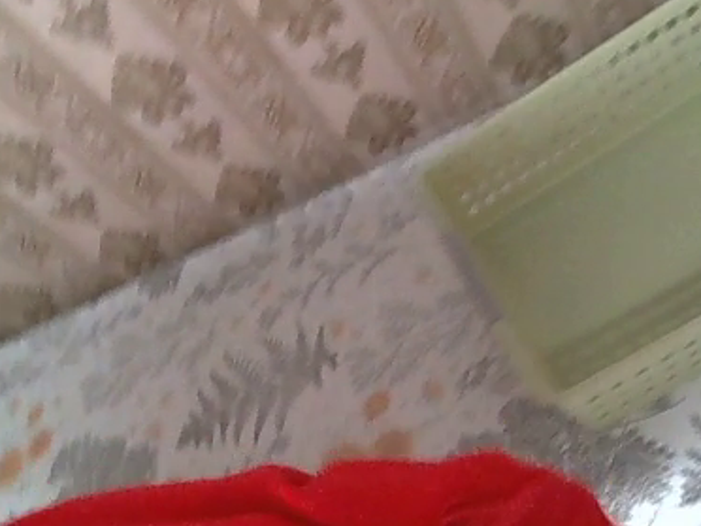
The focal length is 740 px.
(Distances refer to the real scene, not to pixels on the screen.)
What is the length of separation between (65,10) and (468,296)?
0.358 metres

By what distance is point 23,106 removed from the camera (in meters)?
0.604

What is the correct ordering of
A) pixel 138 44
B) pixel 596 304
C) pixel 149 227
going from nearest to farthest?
pixel 596 304, pixel 138 44, pixel 149 227

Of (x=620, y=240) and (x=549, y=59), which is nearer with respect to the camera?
(x=620, y=240)

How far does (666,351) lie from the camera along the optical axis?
38.3 cm

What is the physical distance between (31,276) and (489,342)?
1.593 feet

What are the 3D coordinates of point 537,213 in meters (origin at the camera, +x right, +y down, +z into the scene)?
(0.139, -0.036, 0.543)

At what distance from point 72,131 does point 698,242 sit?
494 mm

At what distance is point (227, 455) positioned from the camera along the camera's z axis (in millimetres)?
575

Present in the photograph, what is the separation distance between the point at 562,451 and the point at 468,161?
20.5cm

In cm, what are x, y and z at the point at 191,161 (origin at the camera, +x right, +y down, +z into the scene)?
(-14.1, -8.9, 66.7)

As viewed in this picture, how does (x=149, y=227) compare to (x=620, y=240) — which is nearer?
(x=620, y=240)

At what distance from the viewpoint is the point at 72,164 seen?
654 mm

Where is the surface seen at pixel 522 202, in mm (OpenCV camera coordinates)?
(130, -45, 553)

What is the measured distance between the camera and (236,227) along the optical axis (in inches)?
28.99

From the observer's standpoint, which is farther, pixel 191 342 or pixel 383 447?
pixel 191 342

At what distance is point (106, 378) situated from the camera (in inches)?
27.31

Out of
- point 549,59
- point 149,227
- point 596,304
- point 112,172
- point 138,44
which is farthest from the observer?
point 149,227

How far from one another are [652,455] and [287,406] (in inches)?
10.78

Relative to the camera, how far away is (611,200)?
0.518 m

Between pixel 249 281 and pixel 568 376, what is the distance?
31.1 centimetres

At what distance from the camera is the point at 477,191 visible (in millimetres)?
534

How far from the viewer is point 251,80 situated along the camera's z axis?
61.0 centimetres
